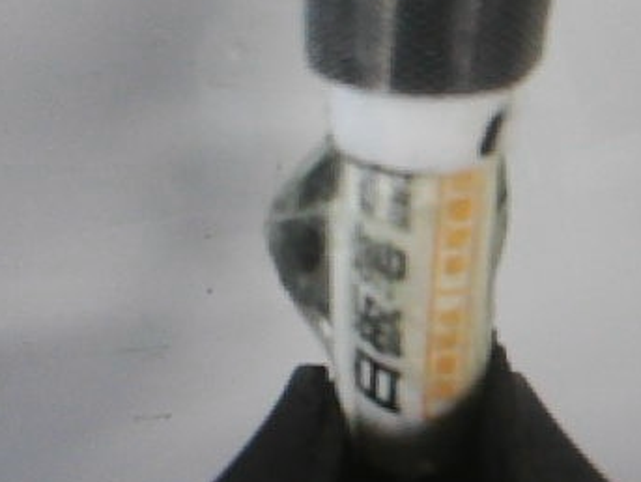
(1) Tell me if the spot at 591,256 is farther away than the spot at 400,301.
Solution: Yes.
(2) dist the spot at 591,256 to the spot at 55,15 in mm?
Solution: 123
(3) More than 200 millimetres between the camera and the spot at 406,109?
Solution: No.
(4) What's the distance from my viewpoint to the spot at 0,410 in mm?
Solution: 182
(5) Guess how far the spot at 518,105 is from the lens. In mm, please.
Solution: 158
(6) how far away is the spot at 258,142 from the camera in this shot
In mm, please.
Solution: 148
